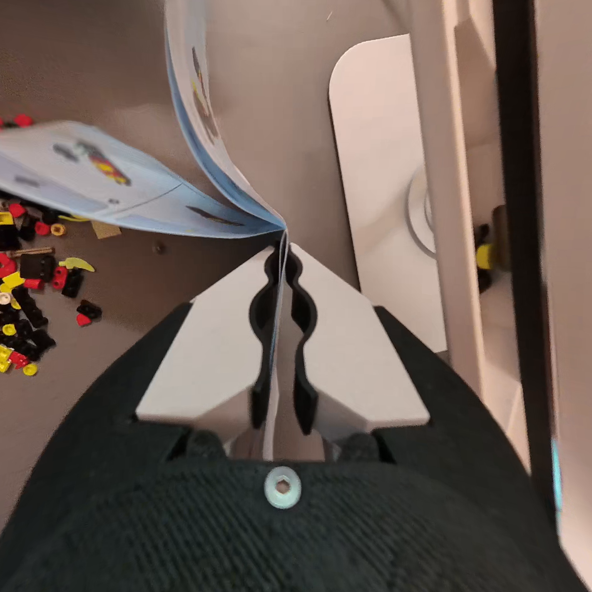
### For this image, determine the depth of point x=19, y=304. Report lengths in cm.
19.4

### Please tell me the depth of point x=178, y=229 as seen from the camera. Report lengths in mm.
121

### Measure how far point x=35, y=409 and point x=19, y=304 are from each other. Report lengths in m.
0.080

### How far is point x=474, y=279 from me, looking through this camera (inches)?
3.3

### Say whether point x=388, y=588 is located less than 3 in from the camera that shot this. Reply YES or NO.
YES

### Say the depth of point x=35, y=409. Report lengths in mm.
221

